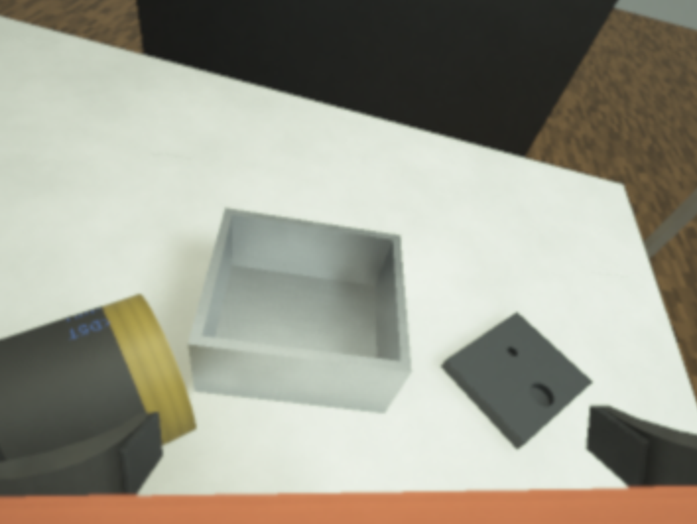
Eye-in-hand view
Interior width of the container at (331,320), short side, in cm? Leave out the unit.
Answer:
7.4
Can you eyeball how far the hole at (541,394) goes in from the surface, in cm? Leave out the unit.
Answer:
0.5
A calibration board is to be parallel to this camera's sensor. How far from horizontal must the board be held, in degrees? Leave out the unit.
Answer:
44
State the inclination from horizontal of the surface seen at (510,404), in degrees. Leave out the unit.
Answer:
0
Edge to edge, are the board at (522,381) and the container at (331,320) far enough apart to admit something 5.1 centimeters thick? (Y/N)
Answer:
N.
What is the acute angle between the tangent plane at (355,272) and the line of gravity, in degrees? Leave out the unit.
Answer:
2
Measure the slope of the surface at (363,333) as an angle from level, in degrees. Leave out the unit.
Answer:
0
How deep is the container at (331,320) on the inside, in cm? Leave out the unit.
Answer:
3.8
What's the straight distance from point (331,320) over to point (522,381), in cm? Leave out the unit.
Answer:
10.5
